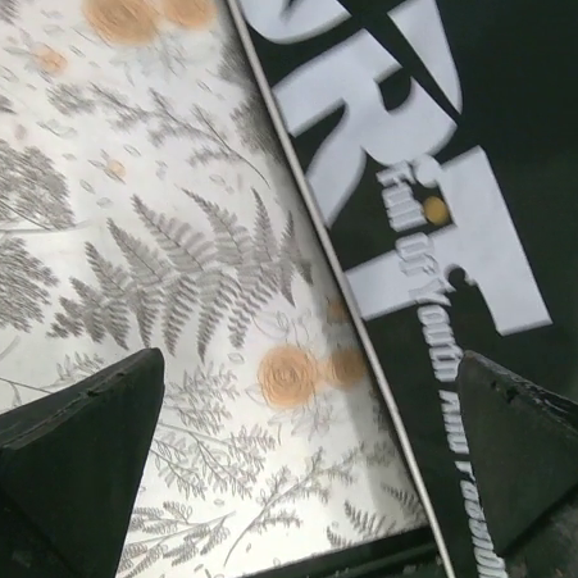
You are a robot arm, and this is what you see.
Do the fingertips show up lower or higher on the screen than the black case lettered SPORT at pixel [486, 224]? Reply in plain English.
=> The fingertips are lower in the frame.
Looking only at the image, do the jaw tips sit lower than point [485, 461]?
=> No.
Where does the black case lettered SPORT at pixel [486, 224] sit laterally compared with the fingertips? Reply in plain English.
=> It's 8.0 cm to the right.
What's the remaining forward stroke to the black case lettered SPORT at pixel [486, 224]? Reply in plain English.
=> Approximately 9.1 cm.
